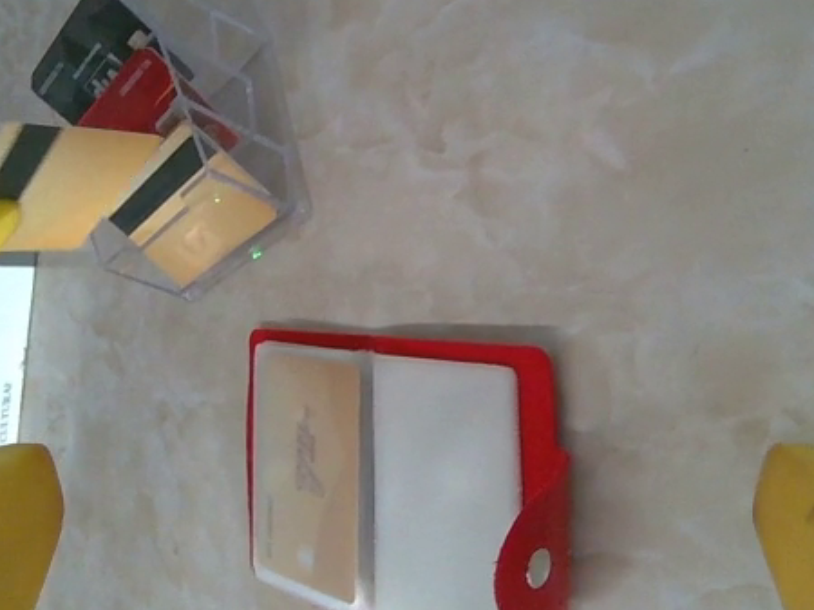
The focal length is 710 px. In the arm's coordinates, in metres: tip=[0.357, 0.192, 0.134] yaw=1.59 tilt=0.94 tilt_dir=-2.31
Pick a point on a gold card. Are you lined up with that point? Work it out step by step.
Gold card: pixel (100, 181)
Going straight down, the gripper lands at: (747, 397)
Gap right in the image: about -0.209 m
Gap up in the image: about 0.072 m
Image right, in the arm's axes = (cos(yaw), sin(yaw)) = (cos(1.59), sin(1.59)) = (-0.019, 1.000)
Image up, in the arm's axes = (-sin(yaw), cos(yaw)) = (-1.000, -0.019)
Move = gap right * image right + gap up * image up = -0.209 * (-0.019, 1.000) + 0.072 * (-1.000, -0.019) = (-0.068, -0.210) m
Goal = tip + move = (0.357, 0.192) + (-0.068, -0.210) = (0.289, -0.018) m
Length of the move = sqrt((-0.068)^2 + (-0.210)^2) = 0.221 m
Lined up (within 0.02 m)? 0.221 >= 0.02, so no
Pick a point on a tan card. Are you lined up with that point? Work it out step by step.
Tan card: pixel (312, 467)
Going straight down, the gripper lands at: (747, 397)
Gap right in the image: about -0.157 m
Gap up in the image: about -0.037 m
Image right, in the arm's axes = (cos(yaw), sin(yaw)) = (cos(1.59), sin(1.59)) = (-0.019, 1.000)
Image up, in the arm's axes = (-sin(yaw), cos(yaw)) = (-1.000, -0.019)
Move = gap right * image right + gap up * image up = -0.157 * (-0.019, 1.000) + (-0.037) * (-1.000, -0.019) = (0.040, -0.156) m
Goal = tip + move = (0.357, 0.192) + (0.040, -0.156) = (0.397, 0.036) m
Length of the move = sqrt(0.040^2 + (-0.156)^2) = 0.161 m
Lined up (within 0.02 m)? 0.161 >= 0.02, so no
